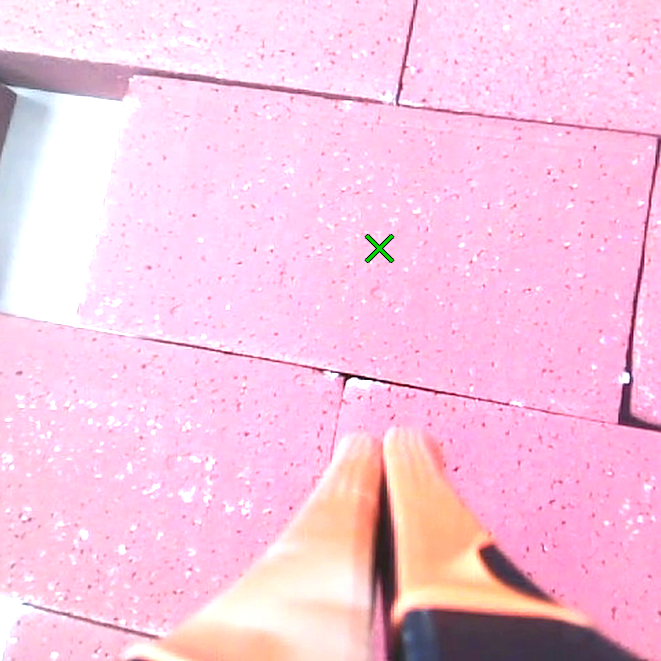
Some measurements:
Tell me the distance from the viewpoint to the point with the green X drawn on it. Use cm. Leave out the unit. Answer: 29.1
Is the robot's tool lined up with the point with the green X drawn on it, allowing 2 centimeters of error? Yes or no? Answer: yes
